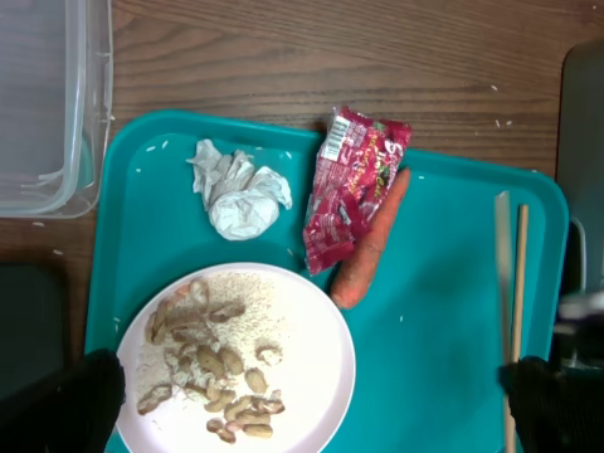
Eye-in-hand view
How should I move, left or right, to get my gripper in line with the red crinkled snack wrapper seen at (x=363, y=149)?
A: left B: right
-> B: right
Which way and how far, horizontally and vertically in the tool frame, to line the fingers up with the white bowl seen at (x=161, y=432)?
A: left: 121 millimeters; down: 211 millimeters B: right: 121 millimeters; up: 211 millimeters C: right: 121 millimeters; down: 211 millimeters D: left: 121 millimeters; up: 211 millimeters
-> A: left: 121 millimeters; down: 211 millimeters
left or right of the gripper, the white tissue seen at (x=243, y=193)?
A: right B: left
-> B: left
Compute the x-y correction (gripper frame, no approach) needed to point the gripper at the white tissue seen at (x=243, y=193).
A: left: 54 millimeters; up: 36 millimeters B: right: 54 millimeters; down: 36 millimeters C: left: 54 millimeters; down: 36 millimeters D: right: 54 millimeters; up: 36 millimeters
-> C: left: 54 millimeters; down: 36 millimeters
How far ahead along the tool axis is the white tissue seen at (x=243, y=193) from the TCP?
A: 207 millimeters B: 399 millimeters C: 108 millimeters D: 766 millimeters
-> A: 207 millimeters
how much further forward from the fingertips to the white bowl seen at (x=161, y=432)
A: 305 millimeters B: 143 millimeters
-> B: 143 millimeters
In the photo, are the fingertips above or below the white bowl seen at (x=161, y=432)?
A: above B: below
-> A: above
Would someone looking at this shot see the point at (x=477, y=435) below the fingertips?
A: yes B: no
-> A: yes
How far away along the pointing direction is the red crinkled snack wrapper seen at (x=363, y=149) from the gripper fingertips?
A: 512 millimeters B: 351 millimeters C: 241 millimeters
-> C: 241 millimeters
